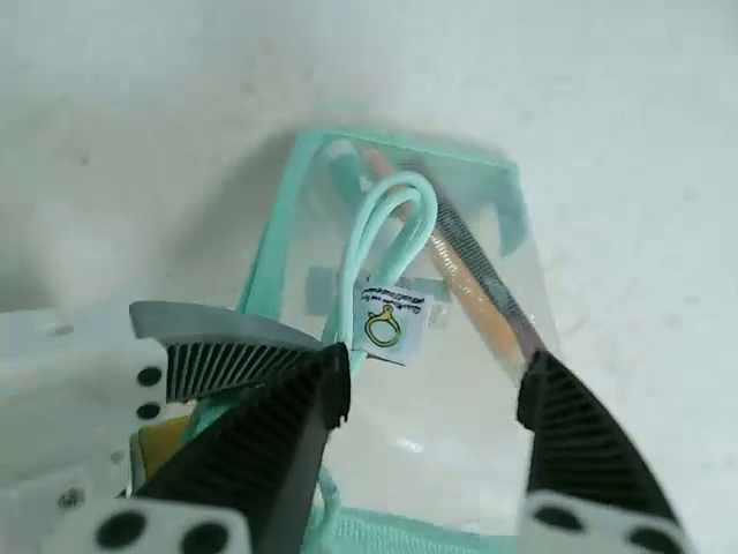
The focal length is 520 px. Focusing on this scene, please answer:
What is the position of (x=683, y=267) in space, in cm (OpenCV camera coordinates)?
(17.8, -0.6, 30.7)

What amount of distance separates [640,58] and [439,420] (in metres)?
0.246

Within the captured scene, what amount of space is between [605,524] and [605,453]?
20mm

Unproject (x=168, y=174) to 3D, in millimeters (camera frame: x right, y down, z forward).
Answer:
(-117, -56, 288)

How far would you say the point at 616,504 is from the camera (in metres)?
0.081

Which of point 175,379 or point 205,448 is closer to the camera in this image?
point 205,448

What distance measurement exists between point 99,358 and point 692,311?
30.8 cm

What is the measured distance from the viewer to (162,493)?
80 mm

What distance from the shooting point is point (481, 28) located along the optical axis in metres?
0.307

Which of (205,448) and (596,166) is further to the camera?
(596,166)

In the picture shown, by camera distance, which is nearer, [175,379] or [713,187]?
[175,379]

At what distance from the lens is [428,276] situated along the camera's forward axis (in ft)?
0.964

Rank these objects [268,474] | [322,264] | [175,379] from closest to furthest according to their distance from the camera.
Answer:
[268,474] → [175,379] → [322,264]

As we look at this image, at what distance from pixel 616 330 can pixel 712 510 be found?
0.120 meters

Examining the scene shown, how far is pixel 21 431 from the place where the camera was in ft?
0.403

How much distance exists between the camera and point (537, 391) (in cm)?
11.6

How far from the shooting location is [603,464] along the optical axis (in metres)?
0.089

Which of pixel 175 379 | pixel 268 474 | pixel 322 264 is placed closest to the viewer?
pixel 268 474

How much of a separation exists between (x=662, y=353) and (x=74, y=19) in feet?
1.259

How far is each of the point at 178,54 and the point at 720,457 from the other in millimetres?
388

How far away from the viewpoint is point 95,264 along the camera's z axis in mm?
282

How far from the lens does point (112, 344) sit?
0.132 m

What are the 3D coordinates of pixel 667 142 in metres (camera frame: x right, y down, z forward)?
(0.170, -0.080, 0.311)
